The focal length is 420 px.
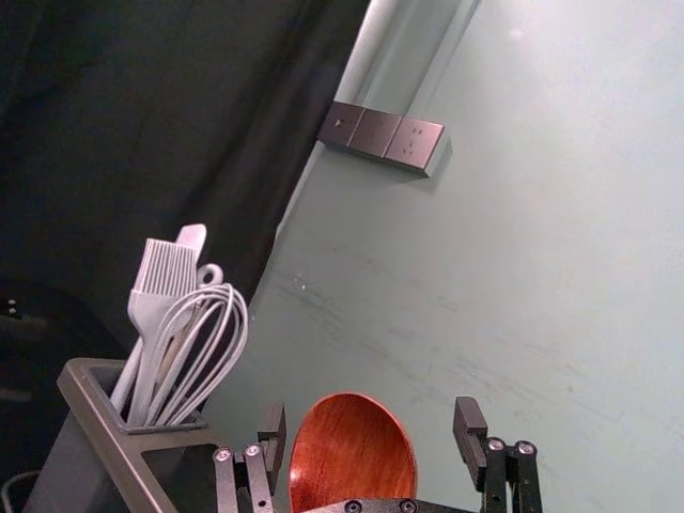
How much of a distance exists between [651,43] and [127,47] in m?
0.820

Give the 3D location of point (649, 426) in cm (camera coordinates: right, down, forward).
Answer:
(40.2, 22.1, 54.4)

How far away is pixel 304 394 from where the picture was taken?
0.812 metres

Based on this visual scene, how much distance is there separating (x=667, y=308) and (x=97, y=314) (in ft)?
3.072

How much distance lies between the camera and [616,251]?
1.981 feet

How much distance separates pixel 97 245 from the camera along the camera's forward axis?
2.511 feet

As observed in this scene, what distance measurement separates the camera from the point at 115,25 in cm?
66.2

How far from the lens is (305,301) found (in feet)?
2.823

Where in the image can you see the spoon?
[351, 455]

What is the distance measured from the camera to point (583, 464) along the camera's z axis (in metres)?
0.570

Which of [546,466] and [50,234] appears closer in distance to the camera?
[546,466]

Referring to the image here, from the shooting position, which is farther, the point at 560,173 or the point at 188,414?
the point at 560,173

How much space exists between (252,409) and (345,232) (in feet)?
1.355

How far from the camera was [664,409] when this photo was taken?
0.540 metres

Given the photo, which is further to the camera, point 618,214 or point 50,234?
point 50,234

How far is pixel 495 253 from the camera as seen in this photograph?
689 mm

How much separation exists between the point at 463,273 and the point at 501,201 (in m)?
0.136

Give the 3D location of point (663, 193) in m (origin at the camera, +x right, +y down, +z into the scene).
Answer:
(0.454, -0.090, 0.588)
